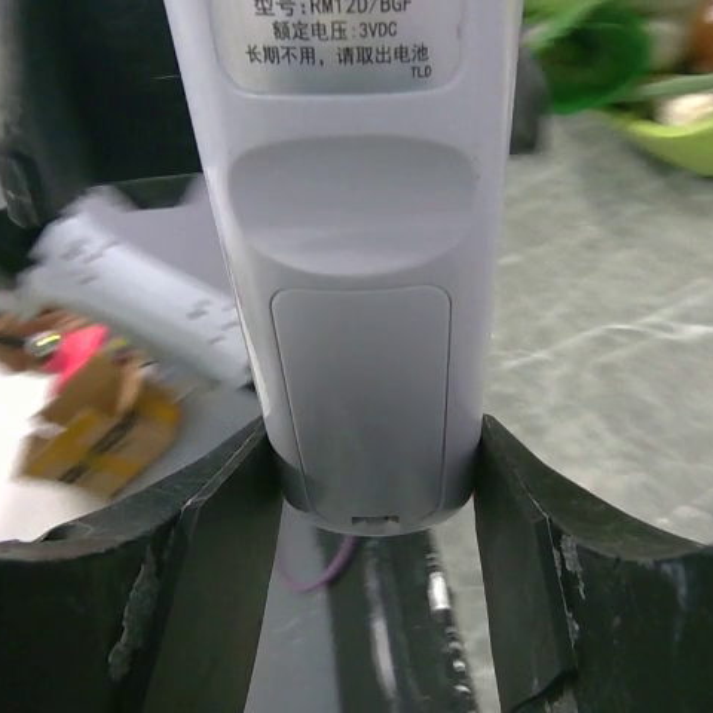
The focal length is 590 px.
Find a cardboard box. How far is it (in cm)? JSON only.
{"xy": [112, 422], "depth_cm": 83.1}
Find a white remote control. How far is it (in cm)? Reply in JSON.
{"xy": [352, 118], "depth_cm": 7.4}
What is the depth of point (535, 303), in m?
0.55
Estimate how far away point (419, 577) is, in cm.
47.9
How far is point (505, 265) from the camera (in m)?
0.61
